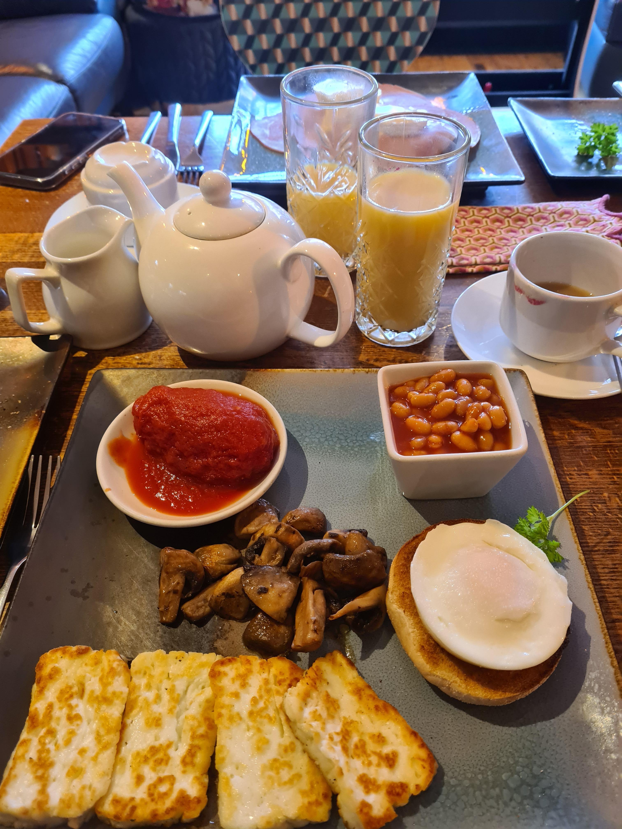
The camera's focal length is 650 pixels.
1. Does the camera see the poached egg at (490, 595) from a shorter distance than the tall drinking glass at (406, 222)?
Yes.
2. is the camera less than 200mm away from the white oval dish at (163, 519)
No.
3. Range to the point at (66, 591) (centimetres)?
Around 34.7cm.
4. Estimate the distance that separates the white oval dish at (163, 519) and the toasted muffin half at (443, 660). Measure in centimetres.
Around 16.4cm.
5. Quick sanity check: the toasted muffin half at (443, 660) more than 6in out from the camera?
Yes.
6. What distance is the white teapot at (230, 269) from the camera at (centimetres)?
Around 39.7cm.
